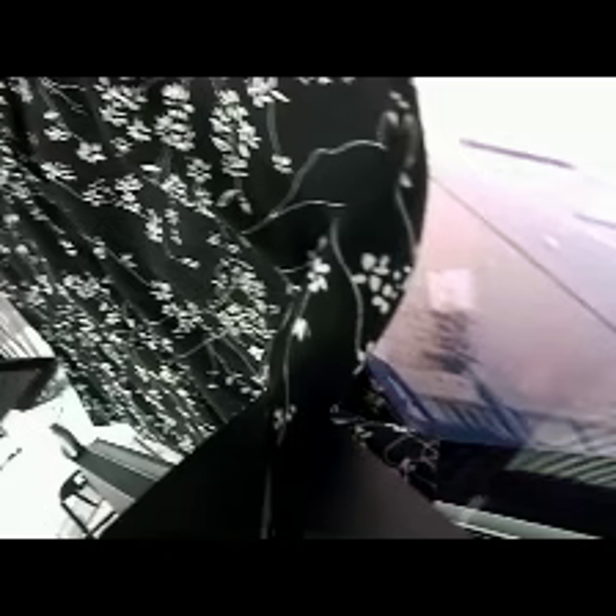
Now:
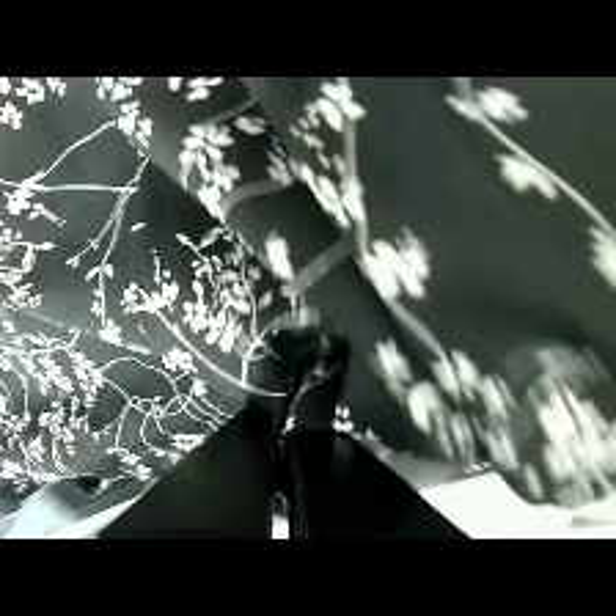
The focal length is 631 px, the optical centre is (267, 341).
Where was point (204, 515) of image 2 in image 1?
on the gripper
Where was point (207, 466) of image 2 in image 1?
on the gripper
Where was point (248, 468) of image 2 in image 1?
on the gripper
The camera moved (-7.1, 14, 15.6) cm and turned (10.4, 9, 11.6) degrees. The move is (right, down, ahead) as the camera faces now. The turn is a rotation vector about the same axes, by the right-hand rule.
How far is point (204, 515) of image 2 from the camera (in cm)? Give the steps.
Match in image 1: it moves with the camera, so can't triangulate
Depth by eye: about 10.0 cm
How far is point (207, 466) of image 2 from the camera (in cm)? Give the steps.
Match in image 1: it moves with the camera, so can't triangulate
Depth by eye: about 11.5 cm
